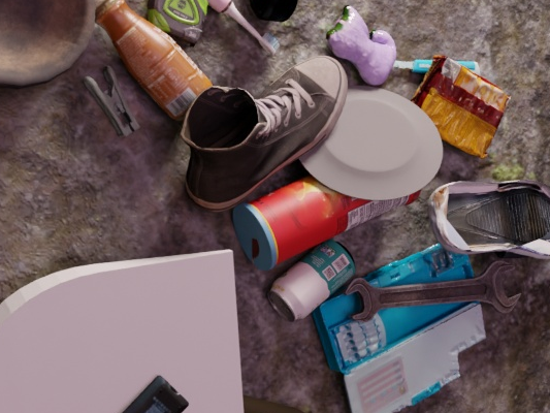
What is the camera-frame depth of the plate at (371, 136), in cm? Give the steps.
Edges: (342, 108), (437, 174)
True span across the view ≈ 13.5 cm
Apparent span = √((437 - 342)² + (174 - 108)²) = 116 px
Focal length ≈ 950 px
Depth = focal length × true span / apparent span = 950 × 13.5 / 116 = 110.6 cm
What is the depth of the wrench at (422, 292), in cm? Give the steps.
Edges: (352, 316), (519, 295)
True span across the view ≈ 21.0 cm
Apparent span = √((519 - 352)² + (316 - 295)²) = 168 px
Depth = focal length × true span / apparent span = 950 × 21.0 / 168 = 118.8 cm
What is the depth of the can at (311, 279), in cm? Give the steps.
Edges: (275, 309), (347, 249)
True span across the view ≈ 10.9 cm
Apparent span = √((347 - 275)² + (309 - 249)²) = 94 px
Depth = focal length × true span / apparent span = 950 × 10.9 / 94 = 110.2 cm
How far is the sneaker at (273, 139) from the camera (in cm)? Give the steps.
Edges: (185, 189), (345, 70)
True span across the view ≈ 21.8 cm
Apparent span = √((345 - 185)² + (189 - 70)²) = 199 px
Depth = focal length × true span / apparent span = 950 × 21.8 / 199 = 104.1 cm
